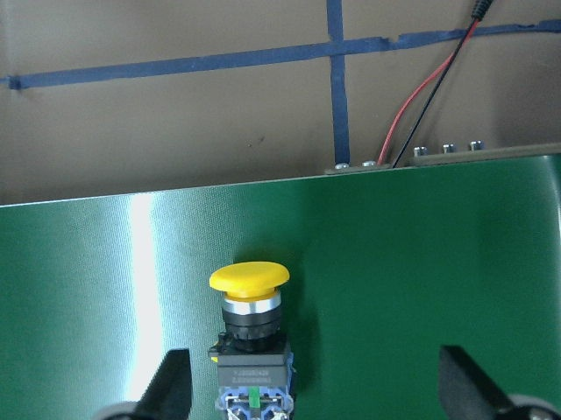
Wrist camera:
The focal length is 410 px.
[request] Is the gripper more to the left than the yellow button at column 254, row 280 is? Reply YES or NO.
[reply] NO
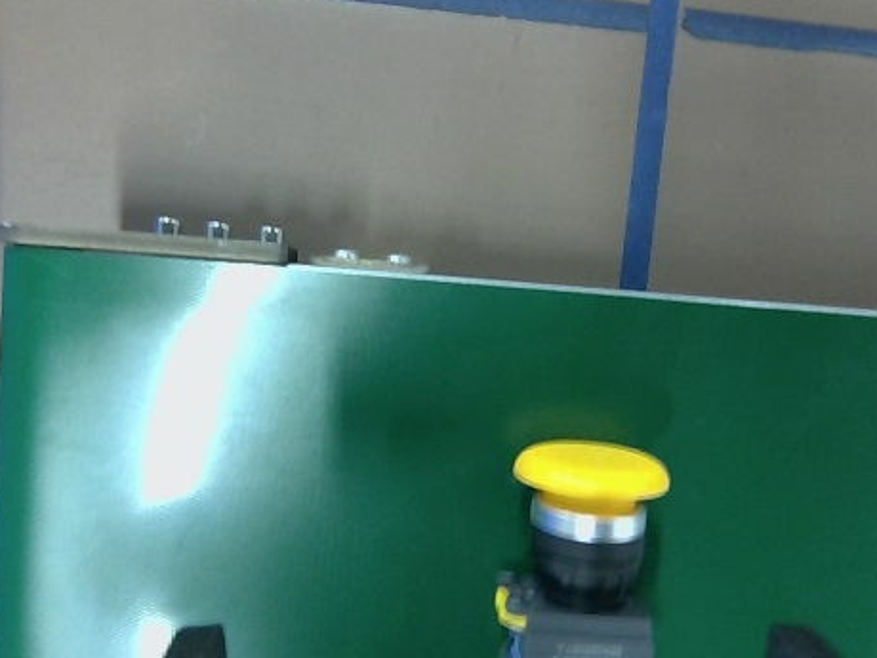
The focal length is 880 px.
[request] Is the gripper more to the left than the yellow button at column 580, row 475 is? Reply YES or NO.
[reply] YES
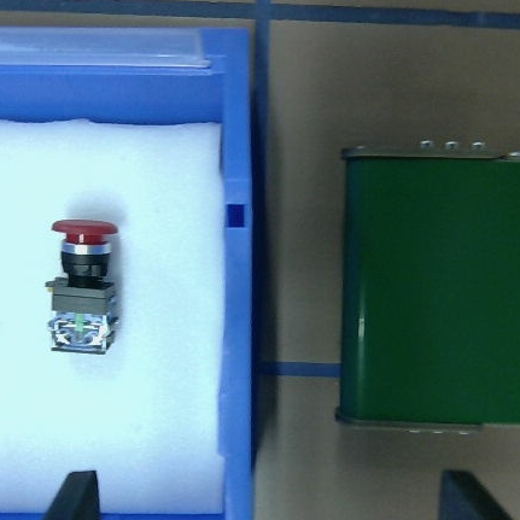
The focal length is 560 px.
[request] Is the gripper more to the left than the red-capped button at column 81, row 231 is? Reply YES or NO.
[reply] NO
